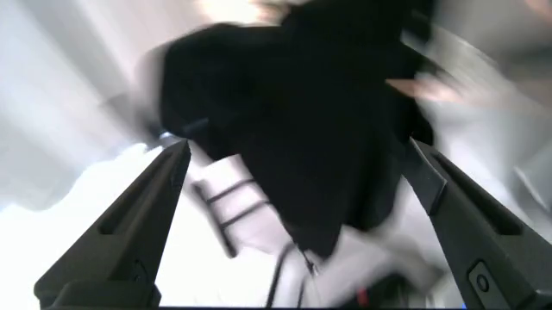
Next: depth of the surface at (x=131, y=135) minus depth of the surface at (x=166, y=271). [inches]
10.4in.
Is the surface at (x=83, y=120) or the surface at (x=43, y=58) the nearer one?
The surface at (x=43, y=58).
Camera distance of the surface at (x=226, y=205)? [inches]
50.0in.
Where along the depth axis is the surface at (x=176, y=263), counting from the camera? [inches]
45.3in.
